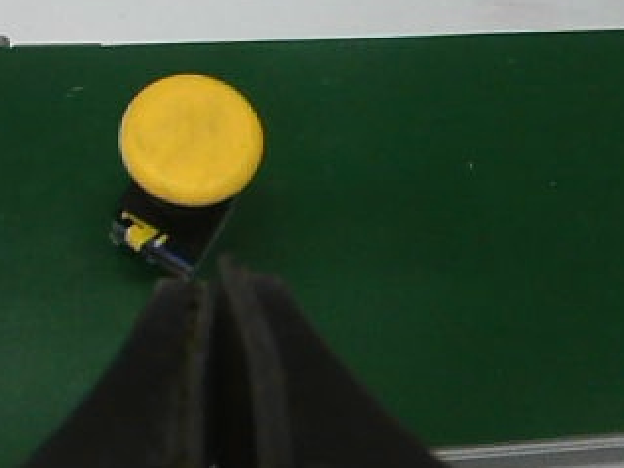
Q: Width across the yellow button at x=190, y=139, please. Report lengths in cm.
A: About 4.0 cm.
